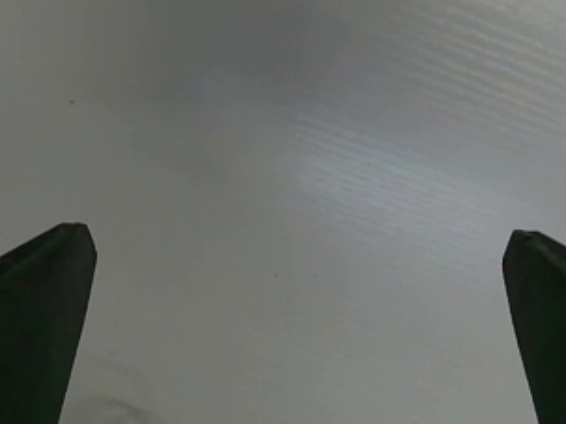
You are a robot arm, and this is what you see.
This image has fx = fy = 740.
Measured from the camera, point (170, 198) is 31.0 centimeters away.
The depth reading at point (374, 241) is 31.2 centimeters.
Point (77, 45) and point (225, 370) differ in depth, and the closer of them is point (77, 45).
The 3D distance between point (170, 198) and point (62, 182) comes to 4.6 centimeters.
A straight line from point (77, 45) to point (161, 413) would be 18.5 centimeters long.
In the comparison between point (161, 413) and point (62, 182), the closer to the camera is point (62, 182).
